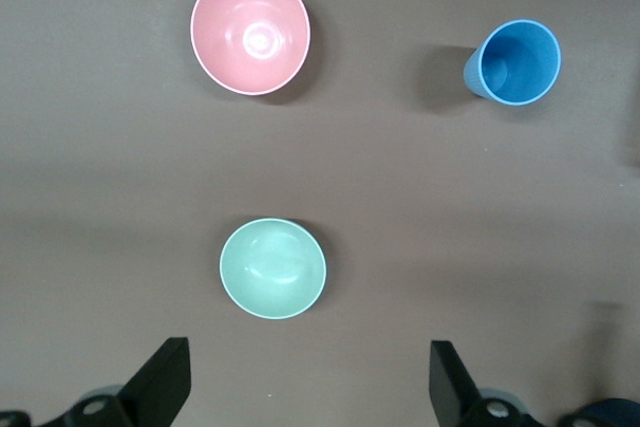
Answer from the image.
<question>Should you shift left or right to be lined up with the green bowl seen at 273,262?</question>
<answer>left</answer>
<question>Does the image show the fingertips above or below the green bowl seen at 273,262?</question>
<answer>below</answer>
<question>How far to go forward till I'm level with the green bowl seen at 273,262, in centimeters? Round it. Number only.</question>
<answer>39</answer>
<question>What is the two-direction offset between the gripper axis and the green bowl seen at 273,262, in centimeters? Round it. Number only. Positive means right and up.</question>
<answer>(-8, -7)</answer>
